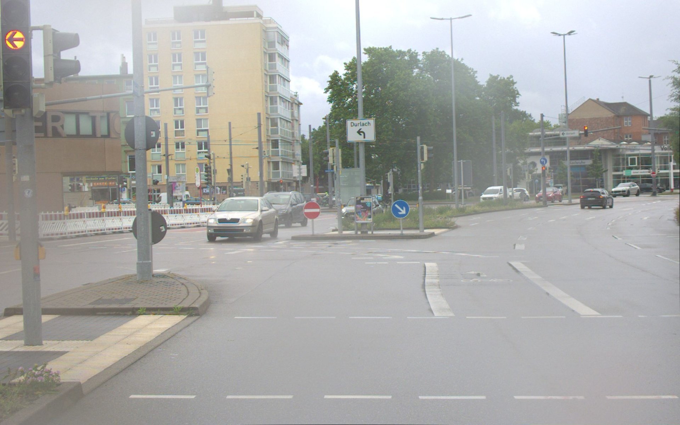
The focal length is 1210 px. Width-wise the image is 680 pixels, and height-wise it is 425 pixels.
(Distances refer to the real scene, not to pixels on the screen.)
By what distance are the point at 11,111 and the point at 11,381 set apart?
134ft

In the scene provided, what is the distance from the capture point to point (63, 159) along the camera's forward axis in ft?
206

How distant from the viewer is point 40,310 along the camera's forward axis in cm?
1513

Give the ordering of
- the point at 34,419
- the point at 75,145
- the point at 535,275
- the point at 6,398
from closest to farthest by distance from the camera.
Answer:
the point at 34,419
the point at 6,398
the point at 535,275
the point at 75,145

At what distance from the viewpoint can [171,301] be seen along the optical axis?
15904mm

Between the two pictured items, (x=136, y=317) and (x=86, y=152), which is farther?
(x=86, y=152)

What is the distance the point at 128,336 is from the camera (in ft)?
42.5

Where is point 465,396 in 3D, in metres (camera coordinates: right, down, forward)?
(0.97, 1.42, 9.21)

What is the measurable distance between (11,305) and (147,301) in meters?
2.24

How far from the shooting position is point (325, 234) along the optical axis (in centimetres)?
3950

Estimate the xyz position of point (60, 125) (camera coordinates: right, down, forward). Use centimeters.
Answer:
(-1428, -424, 6261)

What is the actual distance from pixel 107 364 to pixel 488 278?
11525mm

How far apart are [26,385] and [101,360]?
286 cm

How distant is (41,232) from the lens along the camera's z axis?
4780cm

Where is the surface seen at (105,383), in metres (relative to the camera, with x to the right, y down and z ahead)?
(-1.87, 1.40, 9.79)

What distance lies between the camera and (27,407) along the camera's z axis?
26.9ft

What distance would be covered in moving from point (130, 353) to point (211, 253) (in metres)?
18.9

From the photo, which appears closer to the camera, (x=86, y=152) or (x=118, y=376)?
(x=118, y=376)

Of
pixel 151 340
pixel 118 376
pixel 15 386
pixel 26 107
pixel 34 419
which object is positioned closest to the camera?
pixel 34 419

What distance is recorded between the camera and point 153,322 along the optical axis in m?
14.5

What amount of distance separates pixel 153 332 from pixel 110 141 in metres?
52.4

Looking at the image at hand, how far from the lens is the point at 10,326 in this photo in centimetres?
1403

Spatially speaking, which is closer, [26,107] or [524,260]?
[524,260]
